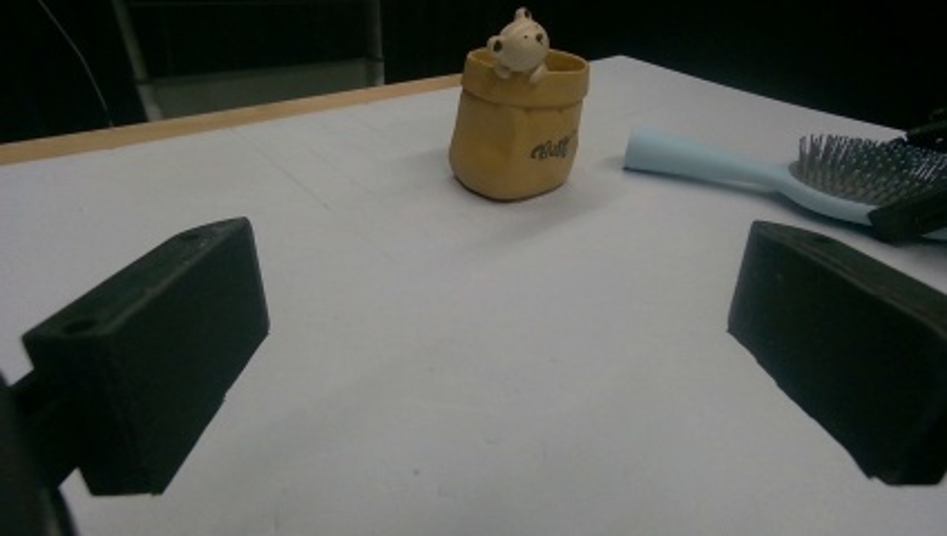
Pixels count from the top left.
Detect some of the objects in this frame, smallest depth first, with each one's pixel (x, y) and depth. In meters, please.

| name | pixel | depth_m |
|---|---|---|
| white animal figurine | [523, 45] | 0.247 |
| yellow pot | [514, 137] | 0.280 |
| light blue hairbrush | [840, 177] | 0.320 |

